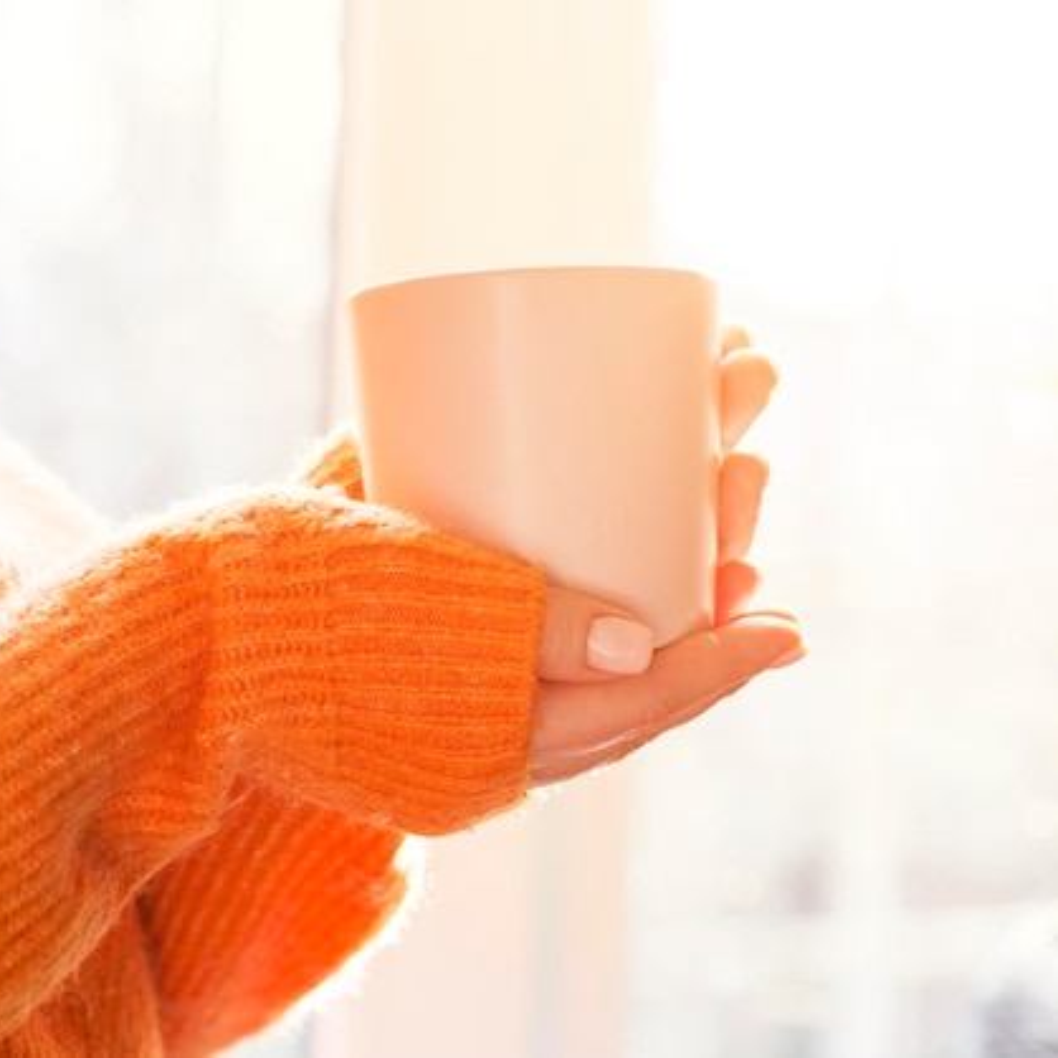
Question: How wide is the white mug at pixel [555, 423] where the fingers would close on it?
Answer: 7.5 centimetres

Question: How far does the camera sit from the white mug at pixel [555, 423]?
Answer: 57.8 centimetres

